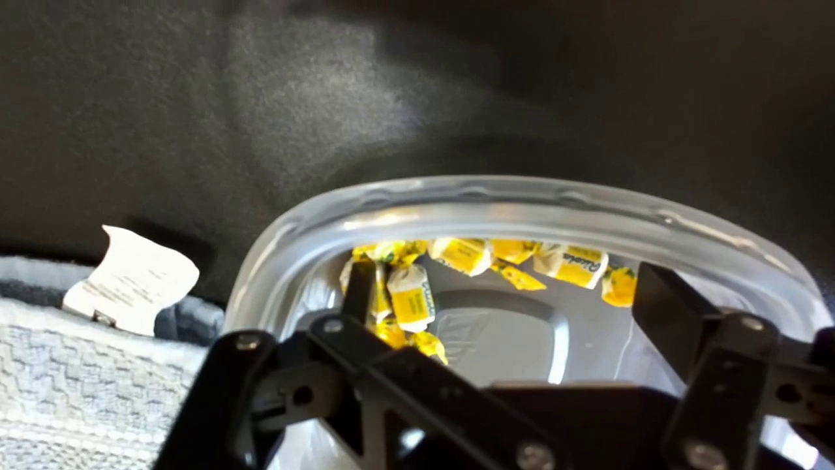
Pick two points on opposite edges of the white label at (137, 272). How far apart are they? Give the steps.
Physical size ~ 3.1 cm
Opposite edges: (114, 325), (151, 241)
Size in the image = sqrt((151 - 114)**2 + (325 - 241)**2) = 92 px
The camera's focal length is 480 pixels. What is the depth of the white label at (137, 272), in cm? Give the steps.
Depth = focal length * physical size / size in the image = 480 * 3.1 / 92 = 16.2 cm
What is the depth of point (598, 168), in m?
0.17
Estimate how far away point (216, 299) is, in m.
0.18
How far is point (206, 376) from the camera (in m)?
0.10
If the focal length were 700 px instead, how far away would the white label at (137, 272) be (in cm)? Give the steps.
Depth = focal length * physical size / size in the image = 700 * 3.1 / 92 = 23.6 cm
